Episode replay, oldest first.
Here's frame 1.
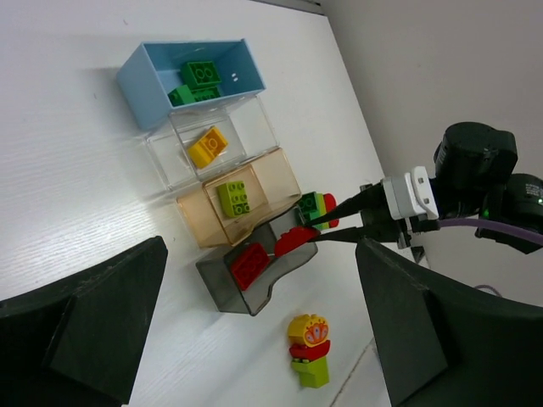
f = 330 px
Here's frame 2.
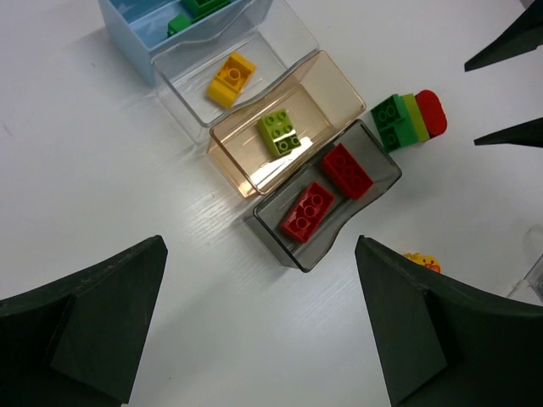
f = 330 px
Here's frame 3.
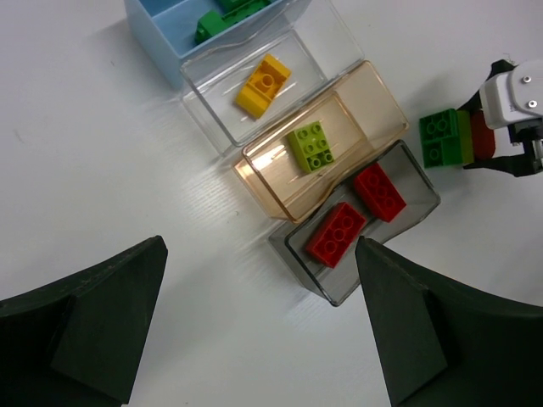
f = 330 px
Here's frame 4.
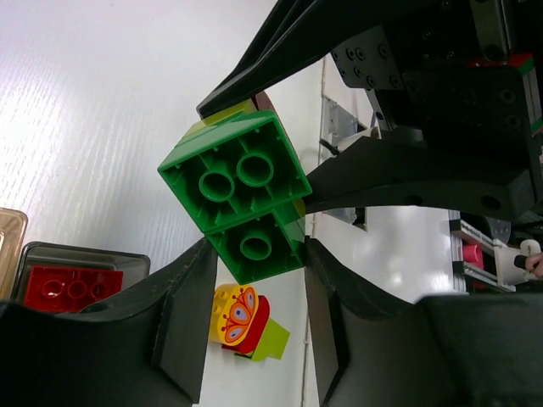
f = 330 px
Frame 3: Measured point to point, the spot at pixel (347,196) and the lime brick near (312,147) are 75 mm apart.
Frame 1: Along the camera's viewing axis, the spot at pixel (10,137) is 300 mm out.
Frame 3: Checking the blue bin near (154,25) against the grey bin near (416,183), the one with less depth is the blue bin.
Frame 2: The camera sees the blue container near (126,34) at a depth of 299 mm.
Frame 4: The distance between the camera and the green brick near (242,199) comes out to 129 mm.
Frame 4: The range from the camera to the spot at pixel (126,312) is 69 mm.
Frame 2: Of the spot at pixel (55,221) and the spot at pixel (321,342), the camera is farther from the spot at pixel (321,342).
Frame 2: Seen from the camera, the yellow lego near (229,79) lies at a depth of 362 mm.
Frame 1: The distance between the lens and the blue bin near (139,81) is 359 mm.
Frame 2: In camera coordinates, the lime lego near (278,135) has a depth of 372 mm.
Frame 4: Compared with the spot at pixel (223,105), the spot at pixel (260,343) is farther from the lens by 196 mm.
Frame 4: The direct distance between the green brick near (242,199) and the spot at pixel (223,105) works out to 51 mm.
